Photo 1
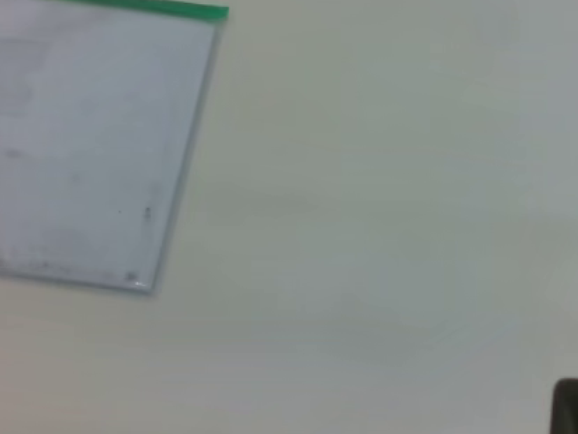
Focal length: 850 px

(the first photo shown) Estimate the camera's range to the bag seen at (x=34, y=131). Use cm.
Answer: 56.4 centimeters.
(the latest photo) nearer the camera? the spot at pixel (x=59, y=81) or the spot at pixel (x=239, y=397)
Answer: The spot at pixel (x=239, y=397).
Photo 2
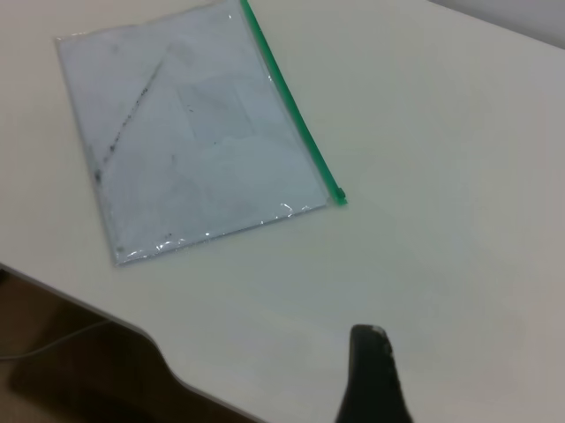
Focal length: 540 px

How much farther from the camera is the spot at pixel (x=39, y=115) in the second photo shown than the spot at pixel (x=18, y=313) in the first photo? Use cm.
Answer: 7.9 centimeters.
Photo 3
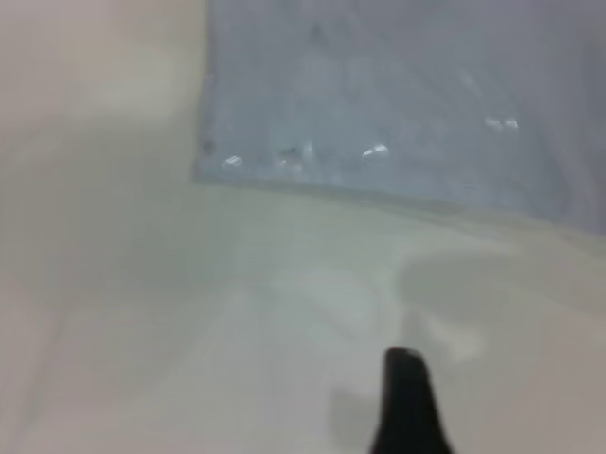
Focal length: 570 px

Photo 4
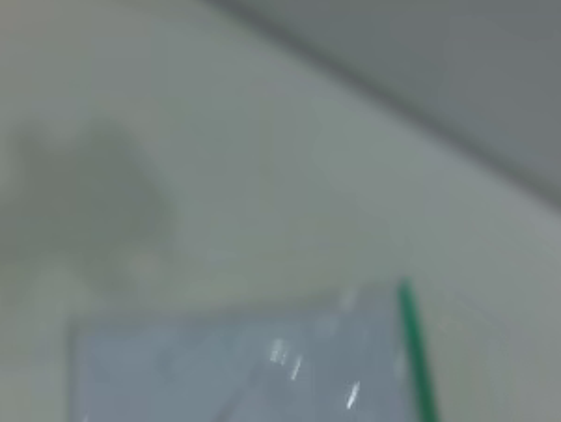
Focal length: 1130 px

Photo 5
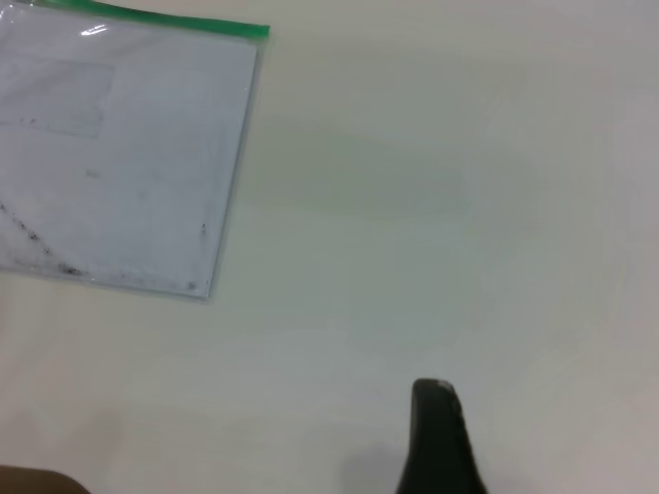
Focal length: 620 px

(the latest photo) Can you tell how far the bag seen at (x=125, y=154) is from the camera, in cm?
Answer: 49.0 centimeters.
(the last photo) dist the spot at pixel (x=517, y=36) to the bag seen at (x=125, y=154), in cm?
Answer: 34.2 centimeters.
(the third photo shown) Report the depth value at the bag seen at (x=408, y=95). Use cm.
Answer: 27.5 centimeters.
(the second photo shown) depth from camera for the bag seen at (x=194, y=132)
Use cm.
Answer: 58.4 centimeters.
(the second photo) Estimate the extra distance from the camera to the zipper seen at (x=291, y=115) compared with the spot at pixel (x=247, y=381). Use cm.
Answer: 15.5 centimeters.
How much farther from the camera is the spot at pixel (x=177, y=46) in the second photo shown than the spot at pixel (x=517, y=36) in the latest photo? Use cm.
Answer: 10.9 centimeters.
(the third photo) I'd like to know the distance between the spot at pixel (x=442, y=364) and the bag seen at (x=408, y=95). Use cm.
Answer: 12.7 centimeters.
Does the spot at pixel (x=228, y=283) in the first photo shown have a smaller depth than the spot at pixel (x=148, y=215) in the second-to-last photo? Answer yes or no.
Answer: Yes.
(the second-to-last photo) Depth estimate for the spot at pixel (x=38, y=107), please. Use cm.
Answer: 87.3 centimeters.
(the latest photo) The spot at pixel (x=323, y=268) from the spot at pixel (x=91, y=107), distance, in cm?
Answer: 22.6 centimeters.
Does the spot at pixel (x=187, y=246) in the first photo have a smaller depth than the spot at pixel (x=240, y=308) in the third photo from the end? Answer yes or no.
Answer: No.
